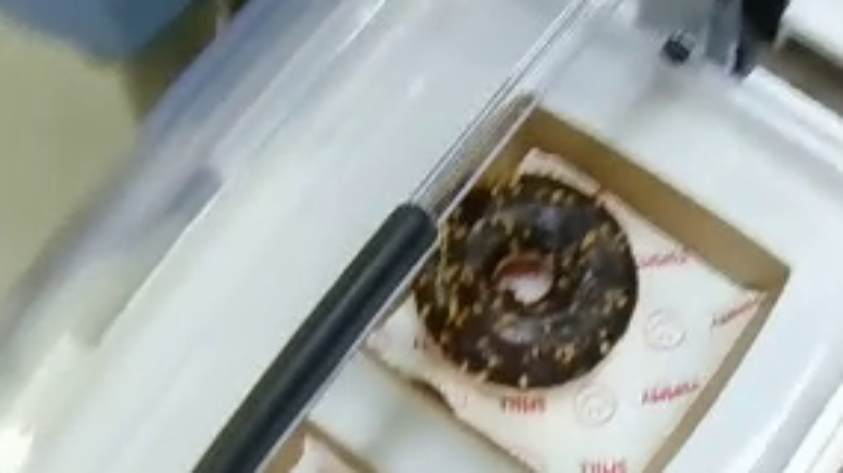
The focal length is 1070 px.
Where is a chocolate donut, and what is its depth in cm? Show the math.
Pixel: (536, 229)
Edges: (483, 379), (578, 189)
Apparent span = √((578 - 483)² + (379 - 189)²) = 212 px
Real span ≈ 9.1 cm
Depth = focal length · real span / apparent span = 1070 · 9.1 / 212 = 45.9 cm
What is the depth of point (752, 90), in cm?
45.7
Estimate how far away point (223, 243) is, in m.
0.301
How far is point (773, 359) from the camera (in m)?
0.446
